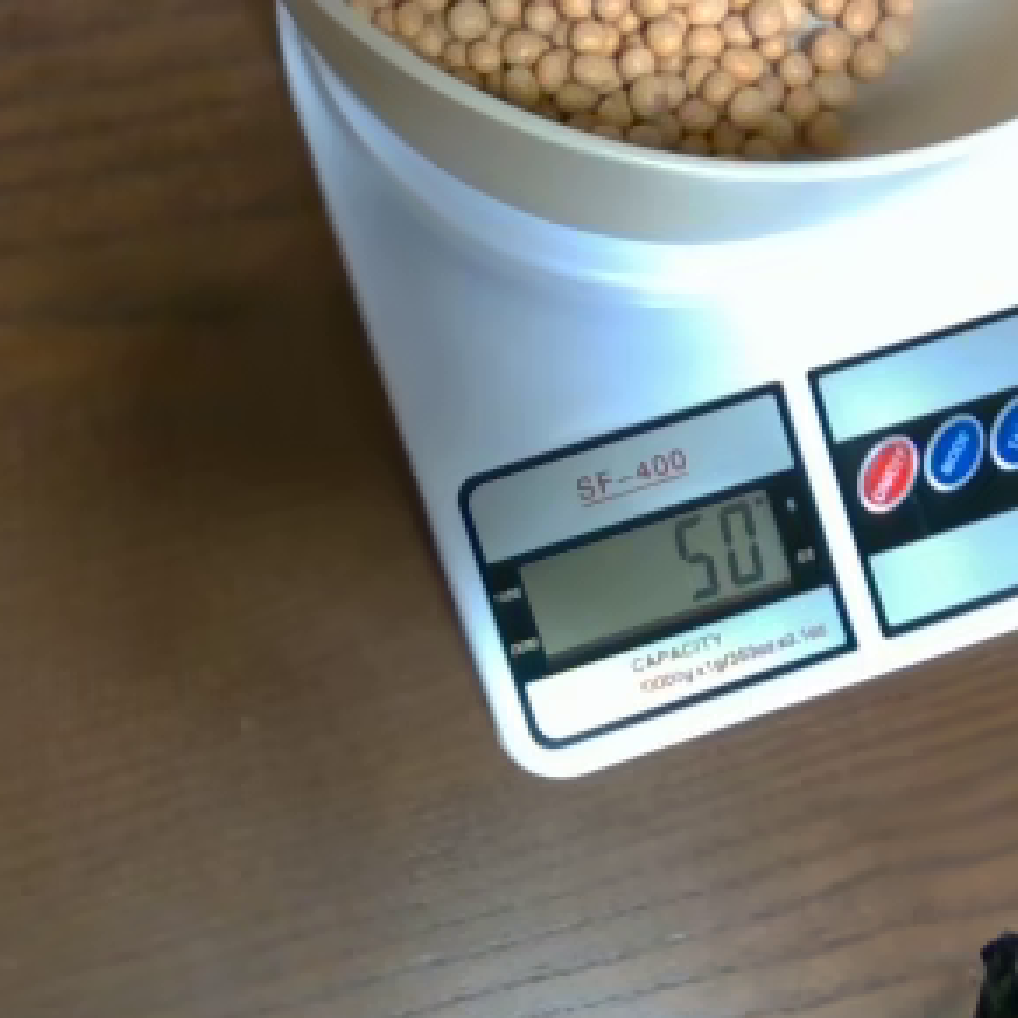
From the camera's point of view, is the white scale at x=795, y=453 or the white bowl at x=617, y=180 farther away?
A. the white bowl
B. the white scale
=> B.
